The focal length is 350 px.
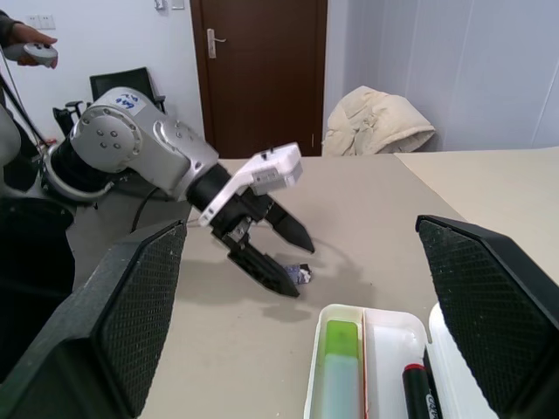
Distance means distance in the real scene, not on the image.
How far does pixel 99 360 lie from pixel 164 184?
0.27 m

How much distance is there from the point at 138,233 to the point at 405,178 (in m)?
0.60

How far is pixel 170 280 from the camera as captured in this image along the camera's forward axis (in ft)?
0.29

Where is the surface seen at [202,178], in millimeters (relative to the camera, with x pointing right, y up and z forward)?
(-64, 27, 307)

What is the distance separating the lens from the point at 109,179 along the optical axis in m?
0.34

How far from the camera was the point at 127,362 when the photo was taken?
6.3 cm

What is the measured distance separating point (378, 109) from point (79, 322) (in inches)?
53.10

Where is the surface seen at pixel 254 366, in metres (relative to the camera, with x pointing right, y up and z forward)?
(-0.016, -0.126, 0.274)

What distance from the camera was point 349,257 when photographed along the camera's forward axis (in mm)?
397

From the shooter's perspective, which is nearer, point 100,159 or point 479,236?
point 479,236

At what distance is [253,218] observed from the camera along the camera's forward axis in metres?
0.30

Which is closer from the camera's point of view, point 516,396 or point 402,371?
point 516,396

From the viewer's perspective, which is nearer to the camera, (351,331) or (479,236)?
(479,236)

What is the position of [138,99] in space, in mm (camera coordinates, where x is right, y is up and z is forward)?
(-120, 97, 304)

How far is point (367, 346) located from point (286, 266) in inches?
4.35

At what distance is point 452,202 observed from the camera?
535 mm

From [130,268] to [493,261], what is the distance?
0.07m

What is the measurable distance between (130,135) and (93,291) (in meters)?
0.25

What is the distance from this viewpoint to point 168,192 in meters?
0.32

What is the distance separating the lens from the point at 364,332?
294mm

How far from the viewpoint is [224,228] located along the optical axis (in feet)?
0.96
